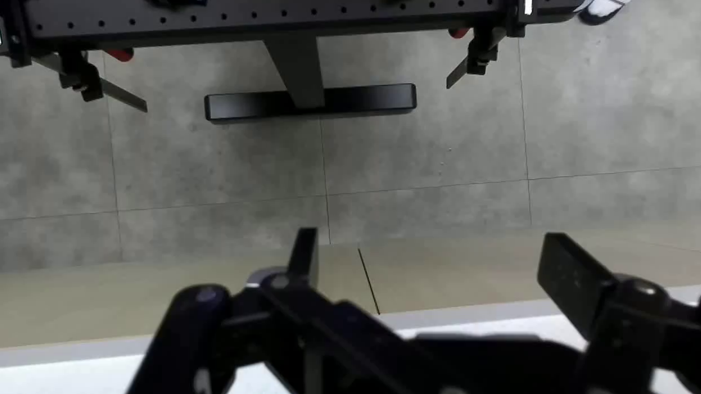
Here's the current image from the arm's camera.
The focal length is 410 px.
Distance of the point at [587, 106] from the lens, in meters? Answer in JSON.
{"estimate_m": 1.25}
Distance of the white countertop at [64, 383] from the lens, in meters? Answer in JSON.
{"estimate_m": 0.33}
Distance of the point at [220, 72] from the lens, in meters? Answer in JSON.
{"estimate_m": 1.22}
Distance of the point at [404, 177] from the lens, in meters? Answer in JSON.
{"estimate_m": 1.24}
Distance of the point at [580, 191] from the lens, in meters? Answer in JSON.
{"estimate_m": 1.25}
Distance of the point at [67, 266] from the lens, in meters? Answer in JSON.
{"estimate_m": 1.21}
